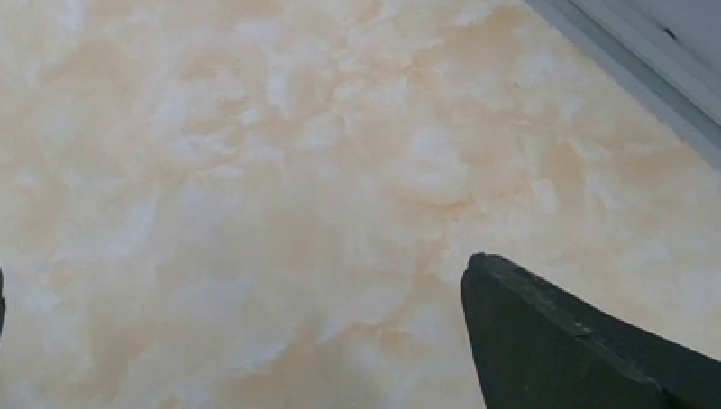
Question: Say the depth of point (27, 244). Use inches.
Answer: 9

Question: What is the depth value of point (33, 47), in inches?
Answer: 10

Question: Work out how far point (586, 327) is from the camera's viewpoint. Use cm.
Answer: 11

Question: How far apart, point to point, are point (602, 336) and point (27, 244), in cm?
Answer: 18

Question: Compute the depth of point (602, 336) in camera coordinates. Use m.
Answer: 0.11

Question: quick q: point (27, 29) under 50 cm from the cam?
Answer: yes

